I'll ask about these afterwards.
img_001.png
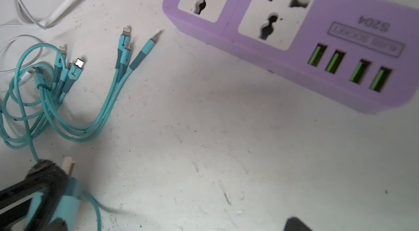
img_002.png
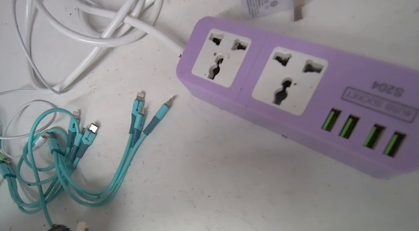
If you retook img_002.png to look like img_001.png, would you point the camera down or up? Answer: down
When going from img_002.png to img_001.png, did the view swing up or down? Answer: down
